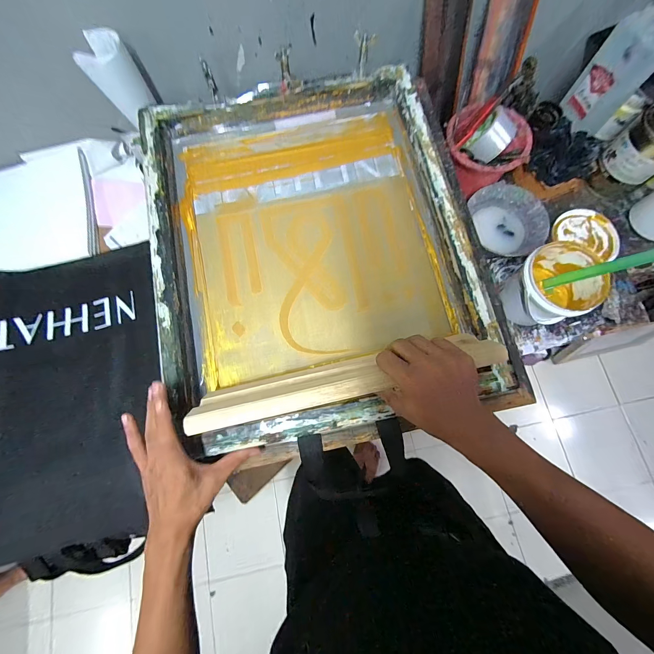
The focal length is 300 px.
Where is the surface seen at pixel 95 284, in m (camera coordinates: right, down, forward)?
(-0.464, -0.086, 0.610)

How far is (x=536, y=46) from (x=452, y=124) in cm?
32.8

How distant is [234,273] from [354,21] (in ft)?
1.76

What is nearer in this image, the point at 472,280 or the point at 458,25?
the point at 472,280

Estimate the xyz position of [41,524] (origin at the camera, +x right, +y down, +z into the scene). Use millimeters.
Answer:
(-508, 353, 541)

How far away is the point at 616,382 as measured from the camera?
4.239 feet

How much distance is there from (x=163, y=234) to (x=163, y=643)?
0.48 m

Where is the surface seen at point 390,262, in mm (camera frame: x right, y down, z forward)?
(98, -99, 470)

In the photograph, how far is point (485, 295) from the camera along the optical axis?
422 mm

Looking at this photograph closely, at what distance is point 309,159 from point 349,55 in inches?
11.08

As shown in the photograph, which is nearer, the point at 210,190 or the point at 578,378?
the point at 210,190

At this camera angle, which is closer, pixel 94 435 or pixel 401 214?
pixel 401 214

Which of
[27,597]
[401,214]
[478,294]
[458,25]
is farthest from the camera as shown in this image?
[27,597]

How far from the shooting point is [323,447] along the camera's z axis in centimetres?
42.1

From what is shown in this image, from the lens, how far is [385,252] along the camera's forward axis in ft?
1.56

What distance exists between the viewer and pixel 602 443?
1.36 meters

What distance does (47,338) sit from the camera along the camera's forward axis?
1.953 ft

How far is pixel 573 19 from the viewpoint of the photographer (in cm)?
62.7

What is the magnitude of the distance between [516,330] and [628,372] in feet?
3.76

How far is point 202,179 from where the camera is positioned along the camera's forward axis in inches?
19.97

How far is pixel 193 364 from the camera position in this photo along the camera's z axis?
17.05 inches

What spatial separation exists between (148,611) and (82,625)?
5.247ft

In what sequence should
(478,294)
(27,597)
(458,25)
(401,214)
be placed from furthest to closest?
(27,597), (458,25), (401,214), (478,294)
